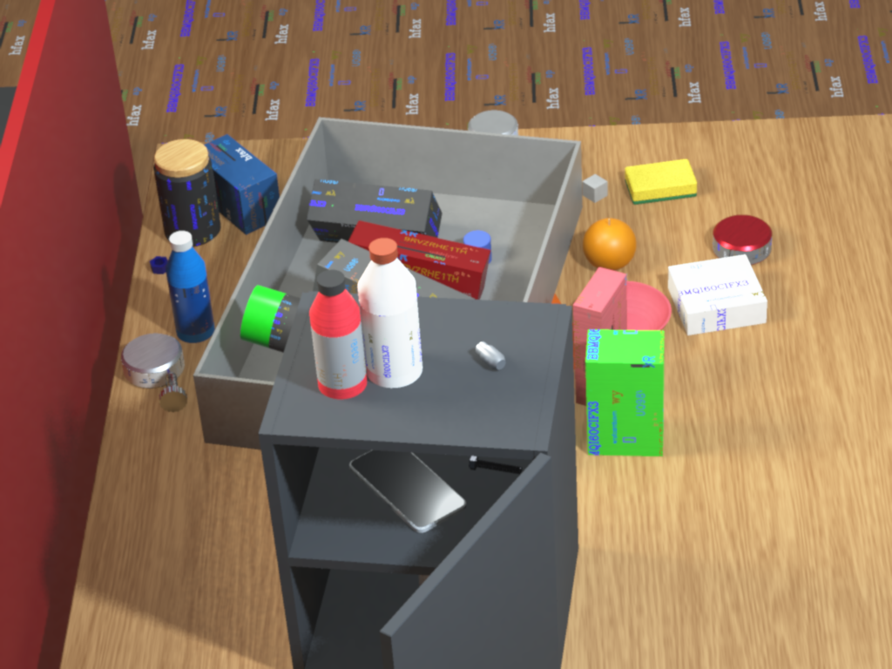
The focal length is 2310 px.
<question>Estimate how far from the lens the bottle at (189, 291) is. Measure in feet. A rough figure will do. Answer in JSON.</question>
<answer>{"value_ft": 11}</answer>
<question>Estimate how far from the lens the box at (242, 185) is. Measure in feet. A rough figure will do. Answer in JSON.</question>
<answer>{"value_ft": 11}</answer>
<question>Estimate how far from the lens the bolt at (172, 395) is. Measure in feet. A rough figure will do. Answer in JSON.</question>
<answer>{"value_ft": 10}</answer>
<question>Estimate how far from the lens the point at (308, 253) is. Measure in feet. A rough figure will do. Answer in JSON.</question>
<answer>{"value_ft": 11}</answer>
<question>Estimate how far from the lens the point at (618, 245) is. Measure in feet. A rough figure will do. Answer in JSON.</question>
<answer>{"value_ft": 11}</answer>
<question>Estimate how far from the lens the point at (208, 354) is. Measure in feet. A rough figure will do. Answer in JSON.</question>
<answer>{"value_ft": 10}</answer>
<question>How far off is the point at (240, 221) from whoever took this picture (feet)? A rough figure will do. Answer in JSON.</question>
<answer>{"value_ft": 11}</answer>
